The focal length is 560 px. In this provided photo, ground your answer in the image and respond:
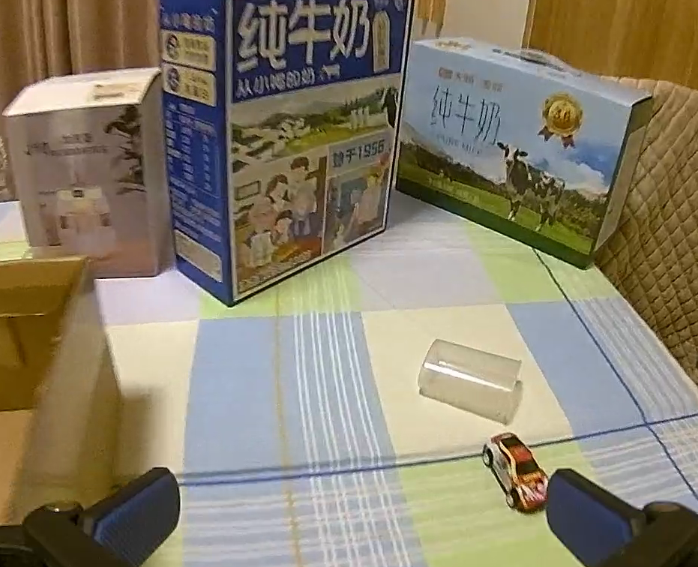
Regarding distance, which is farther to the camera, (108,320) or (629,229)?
(629,229)

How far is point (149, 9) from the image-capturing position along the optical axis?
1282 mm

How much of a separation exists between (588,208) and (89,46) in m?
1.307

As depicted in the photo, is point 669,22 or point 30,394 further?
point 669,22

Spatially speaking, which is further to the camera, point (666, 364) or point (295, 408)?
point (666, 364)

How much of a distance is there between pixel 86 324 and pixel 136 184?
20.6cm

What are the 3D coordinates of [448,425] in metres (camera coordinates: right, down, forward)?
(0.074, 0.105, 0.401)

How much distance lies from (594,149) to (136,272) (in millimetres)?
486

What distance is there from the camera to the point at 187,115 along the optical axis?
16.96 inches

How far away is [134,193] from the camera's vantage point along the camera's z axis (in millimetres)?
481

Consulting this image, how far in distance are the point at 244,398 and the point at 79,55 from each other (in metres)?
1.272

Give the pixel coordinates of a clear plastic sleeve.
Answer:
(471, 379)

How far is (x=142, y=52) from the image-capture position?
4.417 ft

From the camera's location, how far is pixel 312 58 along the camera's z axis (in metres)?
0.442

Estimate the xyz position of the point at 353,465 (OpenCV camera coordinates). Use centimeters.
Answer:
(0.3, 12.3, 36.6)

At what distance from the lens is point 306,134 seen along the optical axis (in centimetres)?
47.7

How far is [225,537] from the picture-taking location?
310 millimetres

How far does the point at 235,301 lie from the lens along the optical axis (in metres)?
0.504

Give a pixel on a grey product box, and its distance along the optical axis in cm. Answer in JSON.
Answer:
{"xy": [85, 171], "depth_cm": 45.8}
